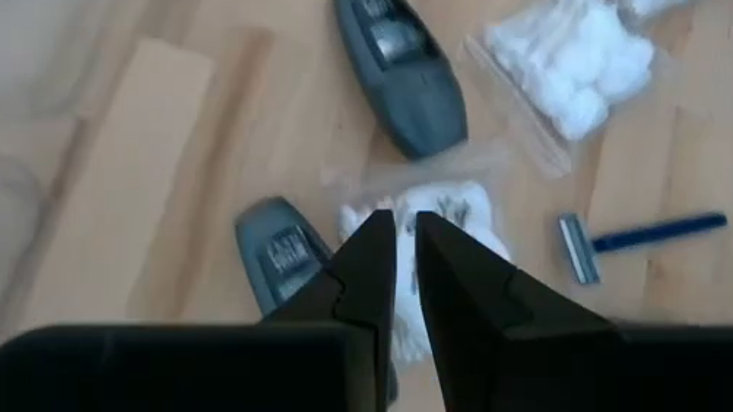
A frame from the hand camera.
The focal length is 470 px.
- jaw tips to the grey case at pixel (276,252) forward along the tool axis: 0.095 metres
- lateral correction for the razor at pixel (638,237): Right 0.153 metres
- approach-axis distance from the fingertips to the white packet at pixel (456,205): 0.116 metres
- the grey case at pixel (276,252) above/below tool axis (wrist cam): Down 0.063 metres
- the white packet at pixel (456,205) left/right from fingers: Right 0.035 metres
- lens-to-razor at pixel (638,237) distance: 0.280 metres
